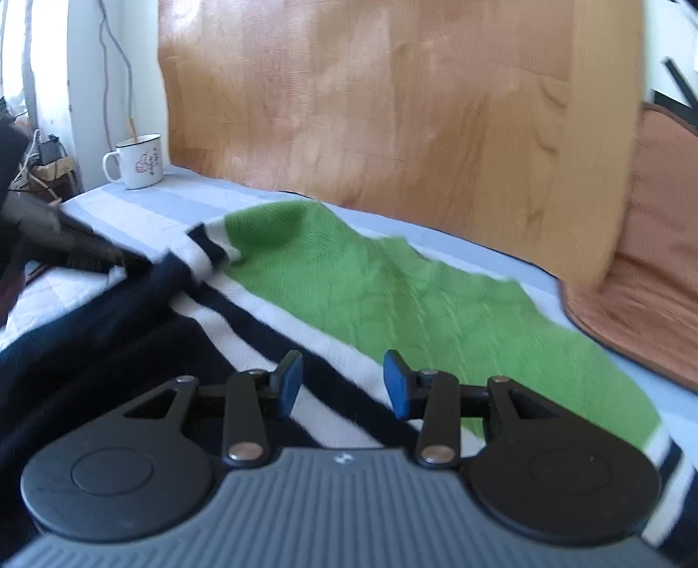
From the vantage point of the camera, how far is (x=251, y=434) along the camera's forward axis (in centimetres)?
6.3

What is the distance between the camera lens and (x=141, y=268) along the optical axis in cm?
24.6

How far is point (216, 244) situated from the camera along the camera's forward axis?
274 millimetres

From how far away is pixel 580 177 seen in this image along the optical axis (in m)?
0.218

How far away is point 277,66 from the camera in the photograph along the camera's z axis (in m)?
0.319

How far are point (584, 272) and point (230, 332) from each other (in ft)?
1.036

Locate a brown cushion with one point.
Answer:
[655, 262]

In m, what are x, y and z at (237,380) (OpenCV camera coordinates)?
(-0.034, 0.026, 0.089)

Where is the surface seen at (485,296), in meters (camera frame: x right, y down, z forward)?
(0.115, 0.003, 0.263)

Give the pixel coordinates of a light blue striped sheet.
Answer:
(144, 219)

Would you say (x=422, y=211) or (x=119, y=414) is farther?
(x=422, y=211)

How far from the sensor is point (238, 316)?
24.0 cm

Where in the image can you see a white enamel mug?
(140, 162)

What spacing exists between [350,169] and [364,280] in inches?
6.15

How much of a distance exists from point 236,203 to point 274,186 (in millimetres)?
65

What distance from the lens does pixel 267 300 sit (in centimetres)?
25.2

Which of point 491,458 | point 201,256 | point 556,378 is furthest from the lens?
point 201,256

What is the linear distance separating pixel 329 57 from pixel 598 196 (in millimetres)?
305

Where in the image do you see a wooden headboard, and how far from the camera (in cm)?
[393,109], 28.9 cm

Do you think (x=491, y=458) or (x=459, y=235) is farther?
(x=459, y=235)

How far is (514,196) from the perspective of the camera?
10.48 inches
